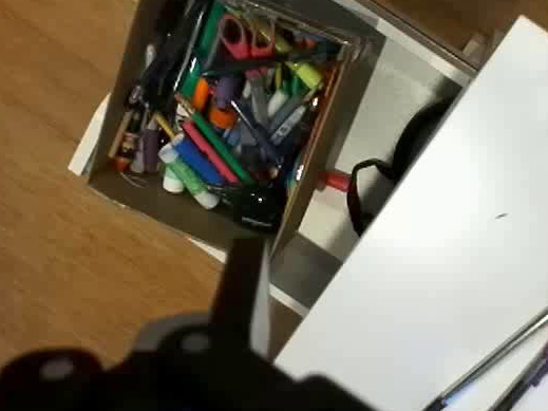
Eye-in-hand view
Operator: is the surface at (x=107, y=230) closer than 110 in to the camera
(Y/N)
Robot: Y
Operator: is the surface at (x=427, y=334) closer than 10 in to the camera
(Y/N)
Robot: N
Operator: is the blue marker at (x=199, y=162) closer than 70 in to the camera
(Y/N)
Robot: Y
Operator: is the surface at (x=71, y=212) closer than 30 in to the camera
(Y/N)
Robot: N
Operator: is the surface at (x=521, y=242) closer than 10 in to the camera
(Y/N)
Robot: N
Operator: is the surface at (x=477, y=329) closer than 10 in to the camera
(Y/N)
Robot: N
